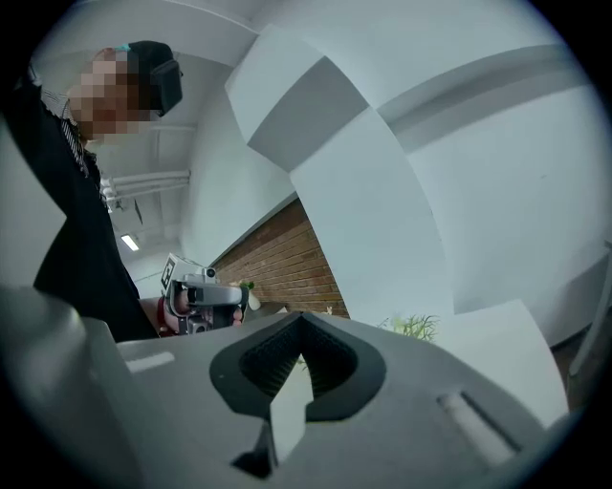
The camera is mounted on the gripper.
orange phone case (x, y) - Not visible.
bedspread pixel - No bedspread in view.
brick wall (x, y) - x=286, y=264
